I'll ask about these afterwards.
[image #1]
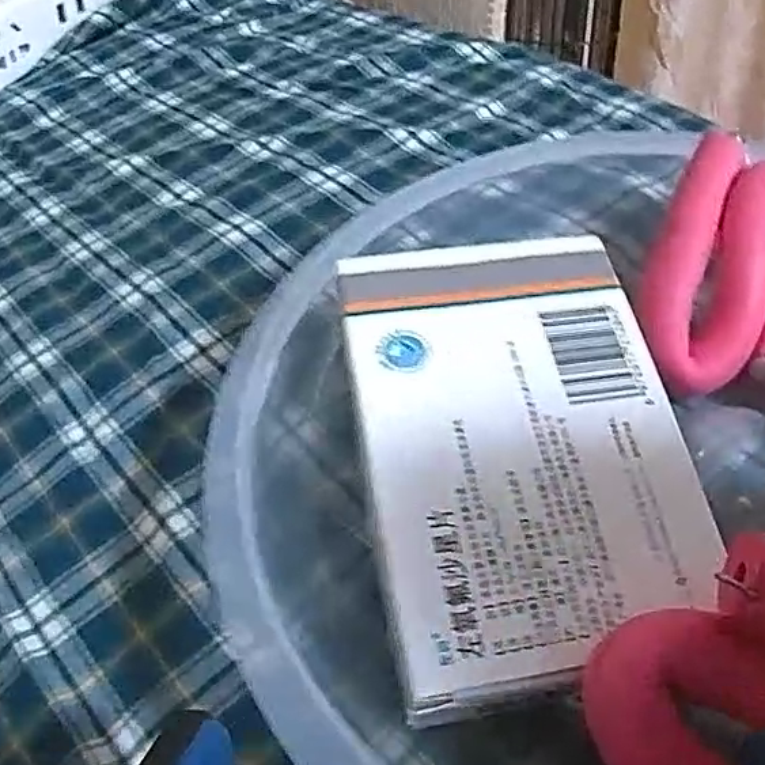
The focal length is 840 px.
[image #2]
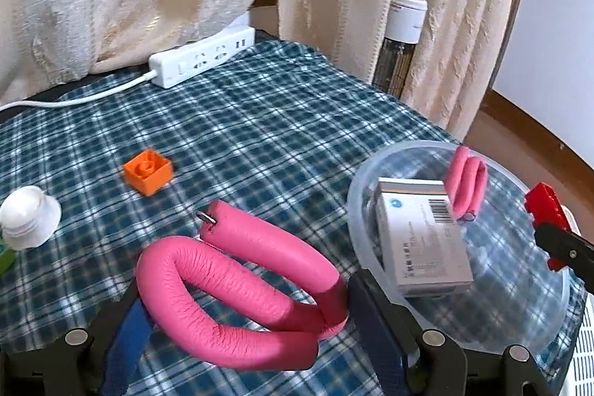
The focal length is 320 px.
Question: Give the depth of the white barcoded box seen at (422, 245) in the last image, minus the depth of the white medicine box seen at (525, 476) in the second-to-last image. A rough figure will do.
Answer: 5 centimeters

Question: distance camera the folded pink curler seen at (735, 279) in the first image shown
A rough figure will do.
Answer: 20 centimeters

